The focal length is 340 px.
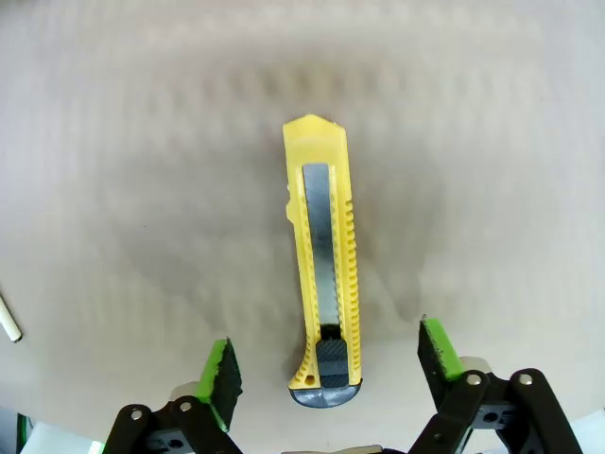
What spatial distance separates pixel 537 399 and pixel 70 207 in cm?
20.1

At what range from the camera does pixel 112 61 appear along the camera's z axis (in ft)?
0.376

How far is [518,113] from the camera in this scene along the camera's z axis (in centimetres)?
11.5

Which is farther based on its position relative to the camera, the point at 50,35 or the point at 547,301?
the point at 547,301

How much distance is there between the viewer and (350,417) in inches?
7.35

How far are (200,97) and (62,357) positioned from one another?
0.198 m

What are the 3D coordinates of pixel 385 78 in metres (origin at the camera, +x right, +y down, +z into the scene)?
(0.031, -0.056, 0.115)

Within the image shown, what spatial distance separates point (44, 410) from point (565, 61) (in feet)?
1.464

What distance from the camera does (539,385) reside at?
7.7 centimetres

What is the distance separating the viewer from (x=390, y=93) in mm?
117

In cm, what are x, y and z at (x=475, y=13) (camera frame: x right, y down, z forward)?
(6.7, -8.4, 10.1)

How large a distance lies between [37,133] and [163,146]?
74 mm

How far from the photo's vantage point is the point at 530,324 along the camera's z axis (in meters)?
0.156

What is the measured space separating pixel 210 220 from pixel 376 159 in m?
0.072

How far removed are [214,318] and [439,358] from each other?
0.346ft

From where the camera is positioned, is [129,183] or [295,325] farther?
[295,325]

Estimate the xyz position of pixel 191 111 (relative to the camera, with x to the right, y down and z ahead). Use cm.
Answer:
(-4.2, -4.6, 12.3)

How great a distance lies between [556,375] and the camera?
6.85 inches

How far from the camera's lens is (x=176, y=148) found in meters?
0.129

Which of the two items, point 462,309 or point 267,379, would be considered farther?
point 267,379

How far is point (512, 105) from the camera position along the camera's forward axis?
0.114 metres
